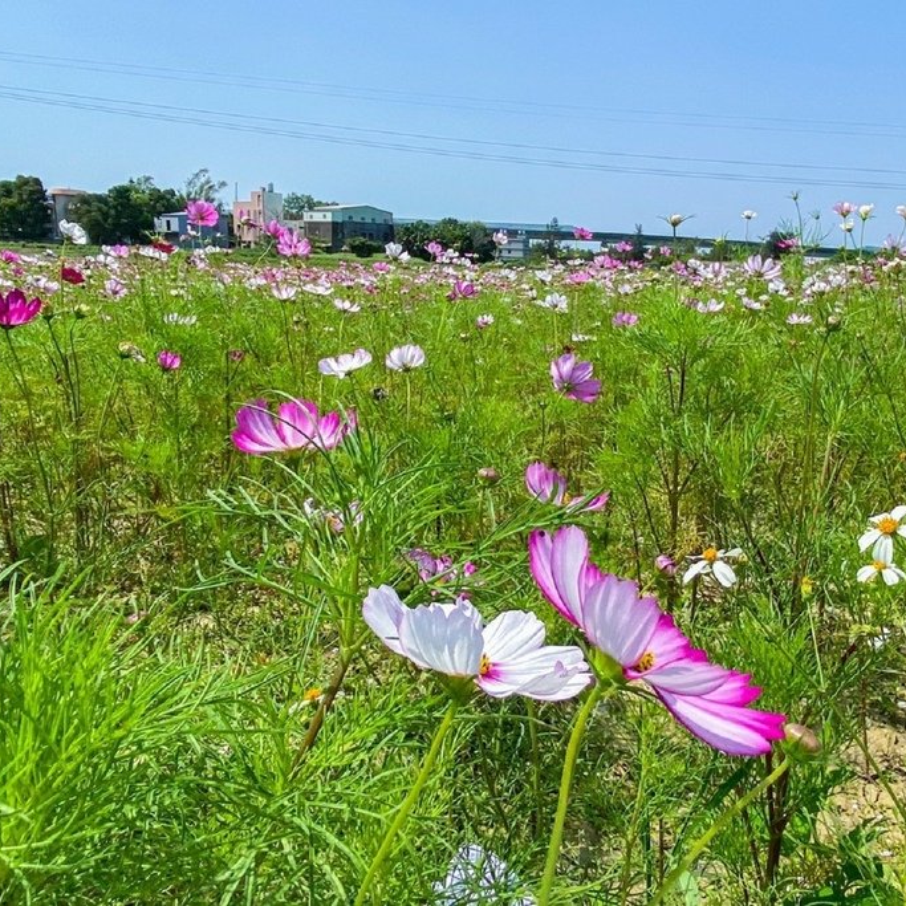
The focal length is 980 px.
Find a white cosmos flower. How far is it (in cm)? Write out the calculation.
Pixel: (478, 645)
Edge pixels: (364, 610), (586, 681)
Span in pixels = √((586 − 364)² + (681 − 610)²) = 233 px
Actual span ≈ 6.9 cm
Depth = focal length × actual span / span in pixels = 980 × 6.9 / 233 = 29.0 cm
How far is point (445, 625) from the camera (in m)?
0.276
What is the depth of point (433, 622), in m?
0.276
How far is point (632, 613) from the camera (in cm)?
26.5
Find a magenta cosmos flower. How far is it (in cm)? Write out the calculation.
Pixel: (650, 645)
Edge pixels: (528, 540), (770, 748)
Span in pixels = √((770 − 528)² + (748 − 540)²) = 319 px
Actual span ≈ 8.8 cm
Depth = focal length × actual span / span in pixels = 980 × 8.8 / 319 = 27.0 cm
